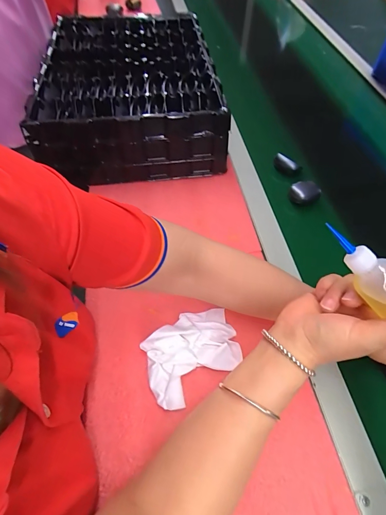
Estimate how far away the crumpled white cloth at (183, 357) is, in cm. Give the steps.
Endpoints: (149, 386), (234, 329)
True size ~ 12.5 cm
Size in pixels = sqrt((234 - 149)**2 + (386 - 329)**2) = 102 px
Focal length ~ 300 px
Distance = focal length * true size / size in pixels = 300 * 12.5 / 102 = 36.8 cm
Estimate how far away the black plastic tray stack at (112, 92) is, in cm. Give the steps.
Endpoints: (20, 123), (229, 123)
True size ~ 40.4 cm
Size in pixels = 229 - 20 = 209 px
Distance = focal length * true size / size in pixels = 300 * 40.4 / 209 = 58.0 cm
